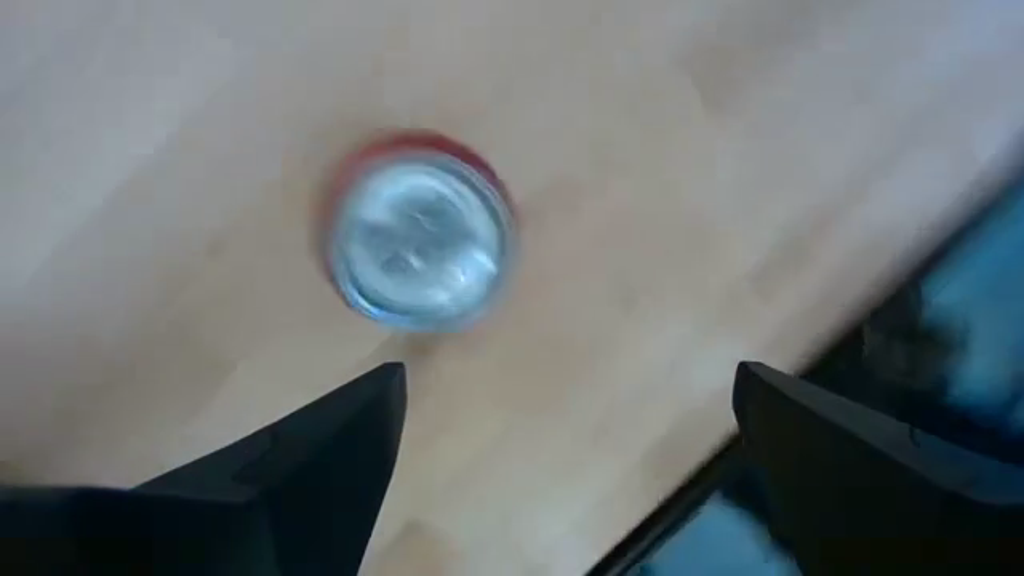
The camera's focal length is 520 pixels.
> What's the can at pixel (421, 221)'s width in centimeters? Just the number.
9.7
